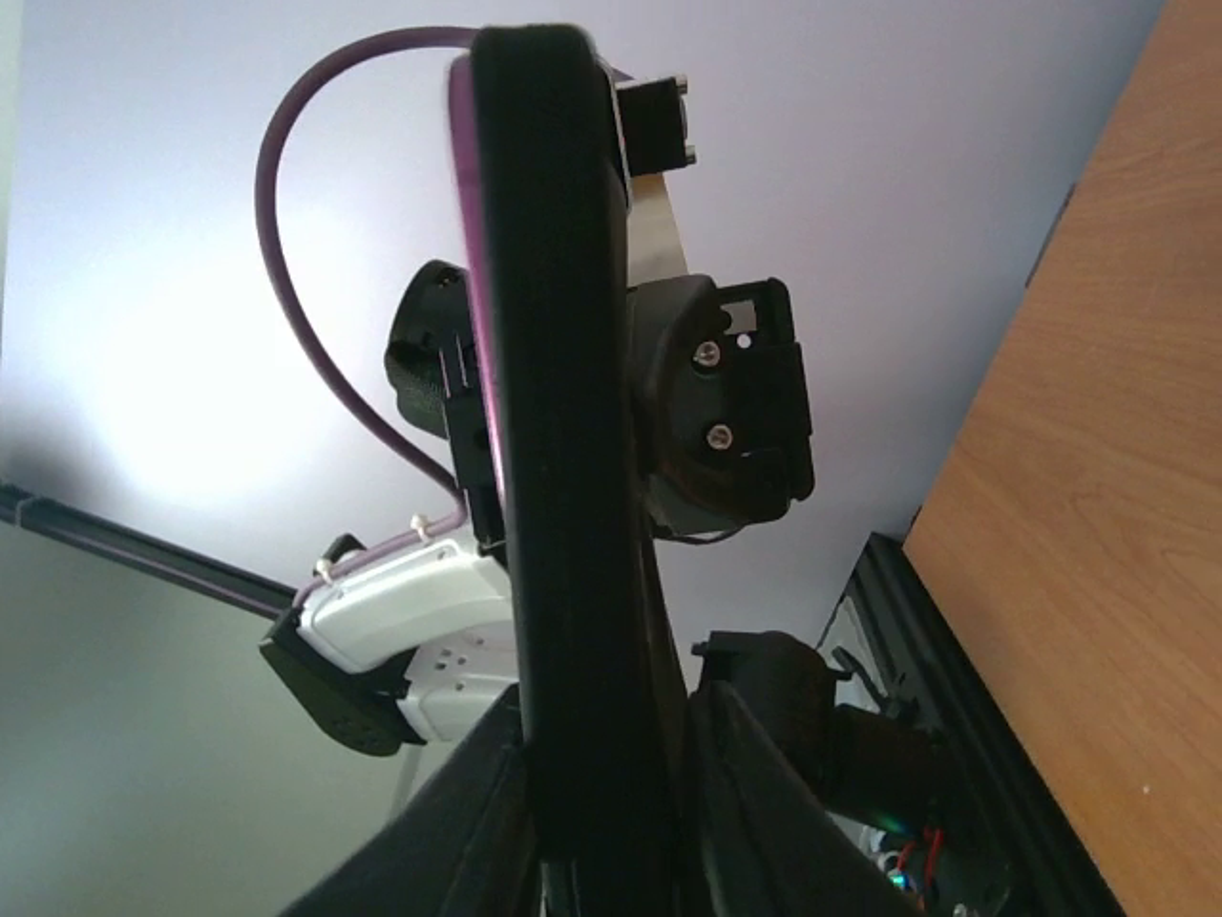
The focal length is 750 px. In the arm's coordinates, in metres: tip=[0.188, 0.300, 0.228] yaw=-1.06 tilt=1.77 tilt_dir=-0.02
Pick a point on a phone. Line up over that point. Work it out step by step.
Phone: at (556, 383)
Spot straight below the gripper: right of the image
Error right in the image ≈ 0.033 m (as if seen from straight overhead; perspective puts the point's pixel left of the landing spot)
Error up in the image ≈ -0.031 m
Image right, in the arm's axes = (cos(yaw), sin(yaw)) = (cos(-1.06), sin(-1.06)) = (0.489, -0.872)
Image up, in the arm's axes = (-sin(yaw), cos(yaw)) = (0.872, 0.489)
Move = error right * image right + error up * image up = 0.033 * (0.489, -0.872) + (-0.031) * (0.872, 0.489) = (-0.011, -0.044) m
Goal = tip + move = (0.188, 0.300) + (-0.011, -0.044) = (0.177, 0.256) m
Distance to move = sqrt((-0.011)^2 + (-0.044)^2) = 0.045 m
Already lined up (within 0.02 m)? 0.045 >= 0.02, so no
